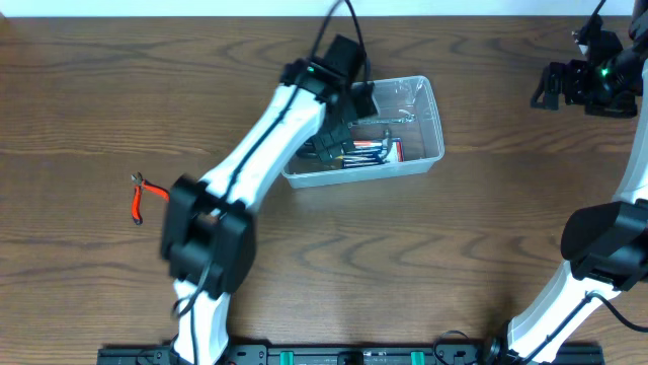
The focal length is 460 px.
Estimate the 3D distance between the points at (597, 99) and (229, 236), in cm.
53.7
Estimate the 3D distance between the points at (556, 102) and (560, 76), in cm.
3.9
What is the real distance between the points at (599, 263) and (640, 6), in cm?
33.1
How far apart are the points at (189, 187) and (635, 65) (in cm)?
54.6
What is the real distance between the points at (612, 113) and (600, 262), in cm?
26.5
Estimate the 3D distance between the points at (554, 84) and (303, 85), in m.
0.37
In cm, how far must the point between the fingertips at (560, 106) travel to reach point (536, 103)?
5.9
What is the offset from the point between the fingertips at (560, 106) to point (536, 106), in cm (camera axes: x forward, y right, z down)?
-2.8, -5.3, 0.5
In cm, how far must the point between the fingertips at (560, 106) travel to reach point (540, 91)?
6.2
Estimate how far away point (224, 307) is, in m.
0.62
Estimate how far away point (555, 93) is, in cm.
66.8
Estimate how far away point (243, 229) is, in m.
0.46
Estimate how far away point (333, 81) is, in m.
0.58
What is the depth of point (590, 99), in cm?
64.8
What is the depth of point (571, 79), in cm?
64.9
